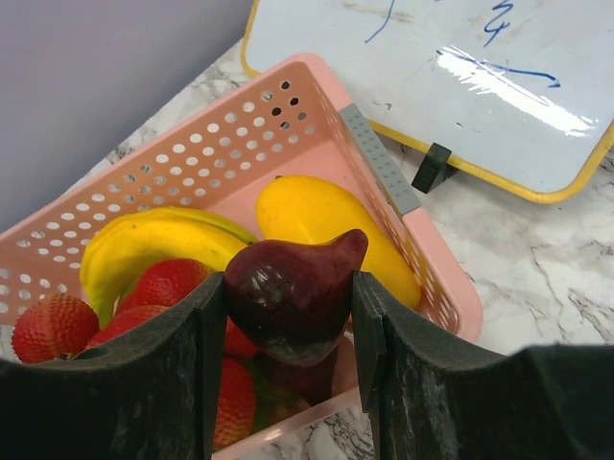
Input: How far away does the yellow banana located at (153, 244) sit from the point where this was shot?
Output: 24.3 cm
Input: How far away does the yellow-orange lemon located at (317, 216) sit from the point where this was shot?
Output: 22.5 cm
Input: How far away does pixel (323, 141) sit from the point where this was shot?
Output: 30.9 cm
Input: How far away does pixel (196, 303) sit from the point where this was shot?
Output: 10.5 cm
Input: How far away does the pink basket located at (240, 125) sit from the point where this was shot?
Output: 27.5 cm
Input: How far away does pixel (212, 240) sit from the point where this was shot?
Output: 22.7 cm
